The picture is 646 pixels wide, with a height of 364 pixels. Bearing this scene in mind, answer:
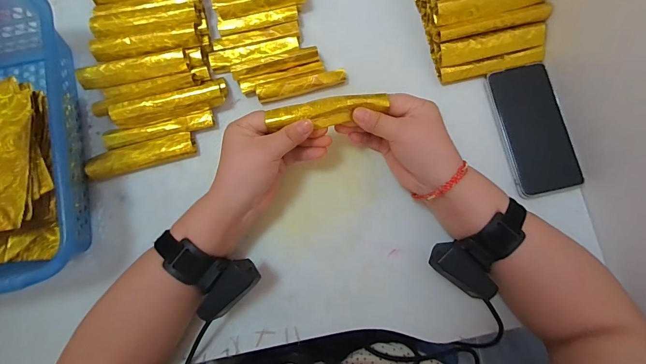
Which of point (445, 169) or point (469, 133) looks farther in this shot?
point (469, 133)

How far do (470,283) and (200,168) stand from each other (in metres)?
0.344

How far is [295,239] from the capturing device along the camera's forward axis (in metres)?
0.427

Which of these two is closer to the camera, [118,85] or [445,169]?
[445,169]

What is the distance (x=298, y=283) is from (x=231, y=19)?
0.344 m

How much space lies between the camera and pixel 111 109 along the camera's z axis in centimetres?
41.3

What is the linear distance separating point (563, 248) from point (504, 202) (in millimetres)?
78

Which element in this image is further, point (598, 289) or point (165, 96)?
point (165, 96)

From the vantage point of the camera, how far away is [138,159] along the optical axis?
42.9 cm

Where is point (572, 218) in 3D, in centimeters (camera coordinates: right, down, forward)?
(31.3, 4.6, 44.3)

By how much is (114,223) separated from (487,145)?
474mm

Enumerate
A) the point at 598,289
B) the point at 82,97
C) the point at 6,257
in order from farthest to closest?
1. the point at 82,97
2. the point at 6,257
3. the point at 598,289

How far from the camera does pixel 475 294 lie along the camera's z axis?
37.5 centimetres

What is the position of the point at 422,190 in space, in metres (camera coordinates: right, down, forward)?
(0.107, 0.010, 0.378)

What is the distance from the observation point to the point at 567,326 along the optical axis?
34.3 centimetres

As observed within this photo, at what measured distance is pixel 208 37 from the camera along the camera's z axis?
46.2 cm

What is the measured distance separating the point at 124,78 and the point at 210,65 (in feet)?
0.343

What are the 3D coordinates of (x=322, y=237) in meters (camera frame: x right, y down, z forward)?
(-0.001, 0.067, 0.426)

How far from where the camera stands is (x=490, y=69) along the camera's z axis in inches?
17.68

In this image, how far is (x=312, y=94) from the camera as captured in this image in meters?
0.448

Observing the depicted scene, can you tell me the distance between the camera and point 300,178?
0.440 meters

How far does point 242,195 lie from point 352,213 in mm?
141

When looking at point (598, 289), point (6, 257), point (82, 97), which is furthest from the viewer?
point (82, 97)
